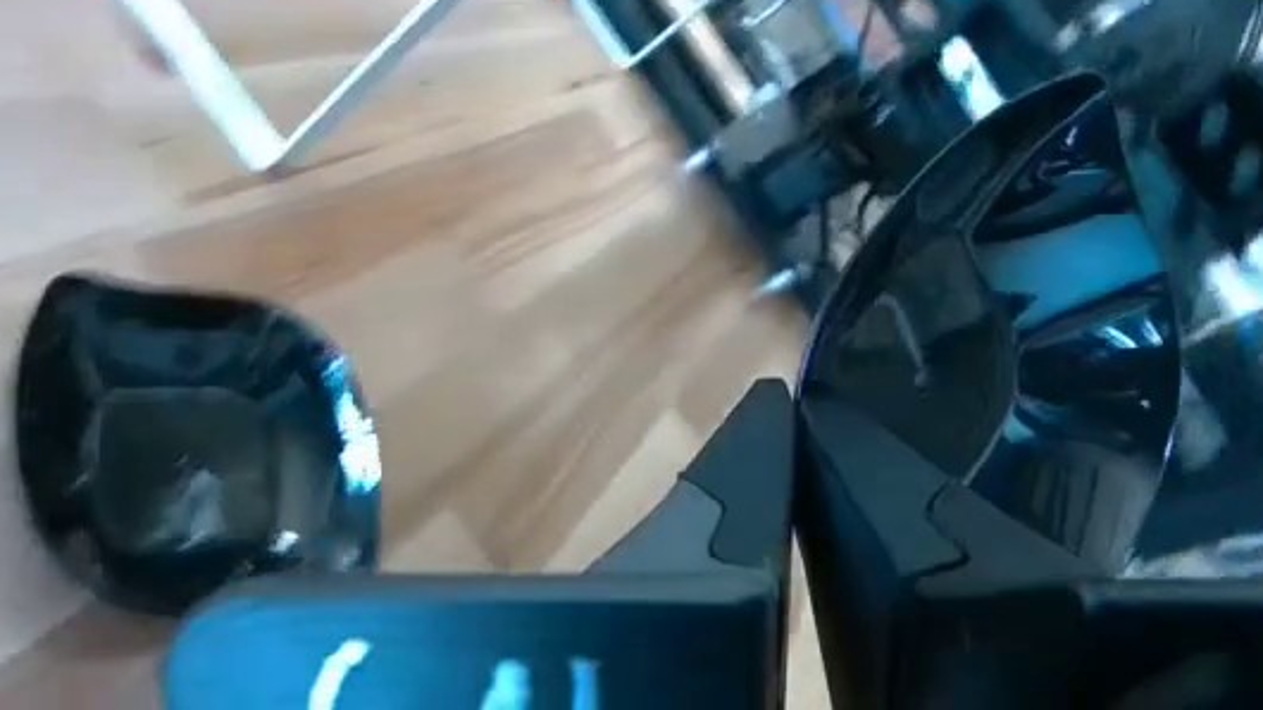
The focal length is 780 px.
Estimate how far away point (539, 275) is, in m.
0.376
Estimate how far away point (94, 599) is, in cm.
18.9
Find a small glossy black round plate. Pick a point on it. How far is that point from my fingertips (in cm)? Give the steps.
Where the fingertips would meet: at (801, 422), depth ≈ 11.0 cm
Small glossy black round plate: at (196, 444), depth ≈ 21.2 cm
Forward = object depth - fingertip depth = 21.2 - 11.0 = 10.2 cm
Right of the fingertips ≈ -15.8 cm
Down from the fingertips ≈ 2.4 cm
Total distance = sqrt(forward^2 + right^2 + down^2) = sqrt(10.2^2 + (-15.8)^2 + 2.4^2) = 19.0 cm
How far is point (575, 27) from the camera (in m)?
0.522
